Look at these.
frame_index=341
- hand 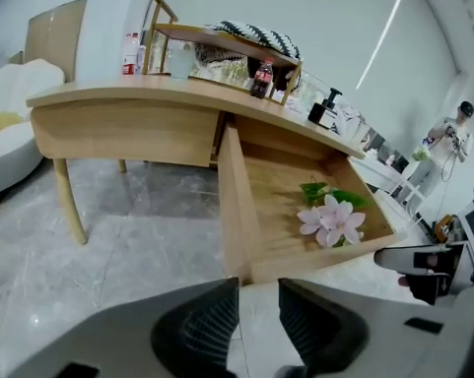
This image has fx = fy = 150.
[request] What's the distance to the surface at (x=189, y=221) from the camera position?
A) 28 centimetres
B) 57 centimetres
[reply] B
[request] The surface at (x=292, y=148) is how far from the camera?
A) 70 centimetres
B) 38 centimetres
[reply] B
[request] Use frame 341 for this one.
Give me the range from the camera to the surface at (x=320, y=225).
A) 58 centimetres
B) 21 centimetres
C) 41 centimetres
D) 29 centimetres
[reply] B
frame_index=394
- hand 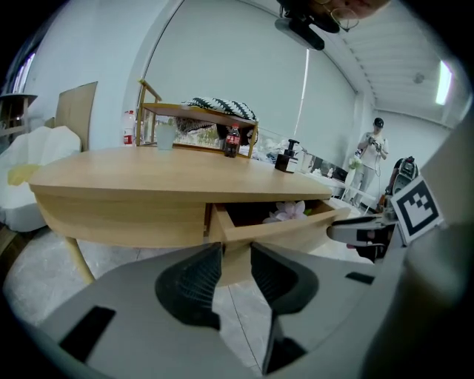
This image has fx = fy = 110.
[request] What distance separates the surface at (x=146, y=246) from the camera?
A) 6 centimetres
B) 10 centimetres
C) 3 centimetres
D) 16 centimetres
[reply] D
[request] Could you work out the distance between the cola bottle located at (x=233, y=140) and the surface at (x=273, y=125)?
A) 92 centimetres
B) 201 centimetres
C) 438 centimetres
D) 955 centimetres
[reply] A
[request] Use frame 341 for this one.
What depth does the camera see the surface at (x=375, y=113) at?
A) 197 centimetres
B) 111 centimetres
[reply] B
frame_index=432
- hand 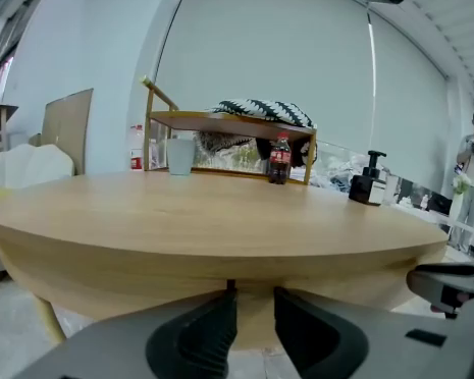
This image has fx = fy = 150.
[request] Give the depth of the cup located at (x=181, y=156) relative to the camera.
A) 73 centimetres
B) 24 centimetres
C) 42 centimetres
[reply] C
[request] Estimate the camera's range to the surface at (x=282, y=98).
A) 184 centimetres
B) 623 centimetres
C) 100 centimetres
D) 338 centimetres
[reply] C
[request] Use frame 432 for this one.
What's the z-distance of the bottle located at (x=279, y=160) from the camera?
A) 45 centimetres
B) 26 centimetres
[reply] A
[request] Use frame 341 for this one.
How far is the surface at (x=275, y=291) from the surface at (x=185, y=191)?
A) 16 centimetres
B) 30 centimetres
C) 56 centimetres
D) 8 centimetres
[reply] C
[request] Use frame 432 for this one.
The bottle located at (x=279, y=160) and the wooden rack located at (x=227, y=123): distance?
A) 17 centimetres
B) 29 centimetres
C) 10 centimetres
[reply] B
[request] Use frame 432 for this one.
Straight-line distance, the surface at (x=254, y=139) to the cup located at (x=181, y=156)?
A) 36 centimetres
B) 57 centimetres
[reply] B
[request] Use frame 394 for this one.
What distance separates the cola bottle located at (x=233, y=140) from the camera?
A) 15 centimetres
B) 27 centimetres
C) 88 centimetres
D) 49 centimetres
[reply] D
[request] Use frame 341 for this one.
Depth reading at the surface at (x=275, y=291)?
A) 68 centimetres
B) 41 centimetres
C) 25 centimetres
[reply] B
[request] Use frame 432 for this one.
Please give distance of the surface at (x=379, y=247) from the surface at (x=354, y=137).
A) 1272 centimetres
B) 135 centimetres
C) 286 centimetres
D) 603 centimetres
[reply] B
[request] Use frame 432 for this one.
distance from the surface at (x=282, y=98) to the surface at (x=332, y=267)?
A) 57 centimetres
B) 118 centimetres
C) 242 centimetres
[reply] B
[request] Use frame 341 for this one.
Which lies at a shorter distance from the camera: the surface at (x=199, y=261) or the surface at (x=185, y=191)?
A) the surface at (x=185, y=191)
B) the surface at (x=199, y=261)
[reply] B
